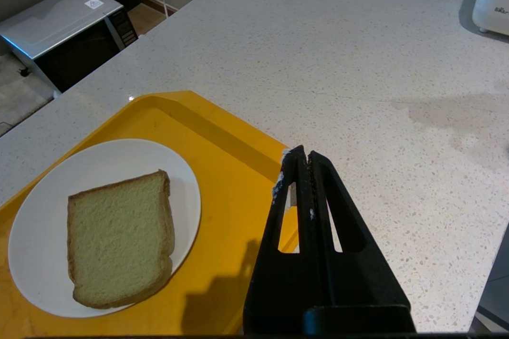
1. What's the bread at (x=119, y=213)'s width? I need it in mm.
109 mm
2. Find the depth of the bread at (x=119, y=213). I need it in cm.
33.9 cm
